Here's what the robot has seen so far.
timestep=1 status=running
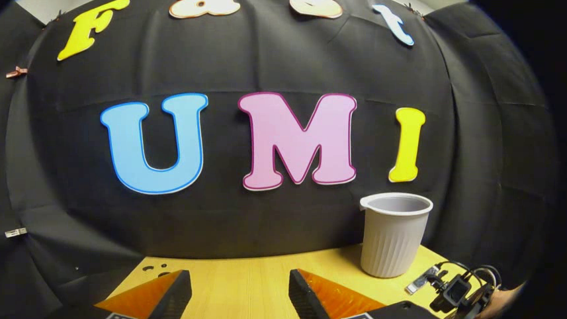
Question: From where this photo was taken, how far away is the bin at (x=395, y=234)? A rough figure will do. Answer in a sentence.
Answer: I'd say 47 cm.

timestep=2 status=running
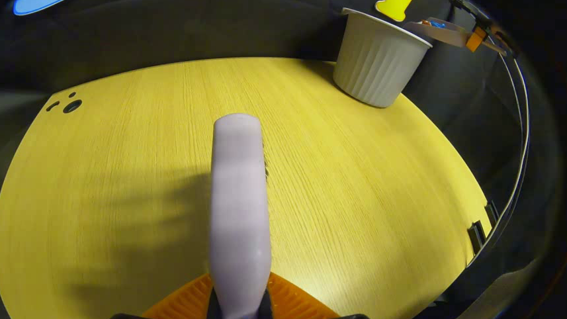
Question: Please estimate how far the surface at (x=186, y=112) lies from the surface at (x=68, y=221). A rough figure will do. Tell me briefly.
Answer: Around 26 cm, point to point.

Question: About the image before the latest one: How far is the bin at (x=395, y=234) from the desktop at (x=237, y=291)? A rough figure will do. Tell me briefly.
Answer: Estimated: 45 cm.

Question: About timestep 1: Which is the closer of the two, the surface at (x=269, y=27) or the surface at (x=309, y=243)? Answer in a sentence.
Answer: That would be the surface at (x=269, y=27).

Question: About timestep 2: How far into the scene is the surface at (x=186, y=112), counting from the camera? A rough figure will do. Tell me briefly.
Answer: 31 cm, roughly.

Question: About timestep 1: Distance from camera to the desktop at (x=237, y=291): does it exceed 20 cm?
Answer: Yes

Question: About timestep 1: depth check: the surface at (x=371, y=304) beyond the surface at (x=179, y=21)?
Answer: No

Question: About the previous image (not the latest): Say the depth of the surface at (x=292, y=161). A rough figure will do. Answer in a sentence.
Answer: I'd say 57 cm.

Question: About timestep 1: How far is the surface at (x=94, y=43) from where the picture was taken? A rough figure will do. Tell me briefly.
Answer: Depth: 38 cm.

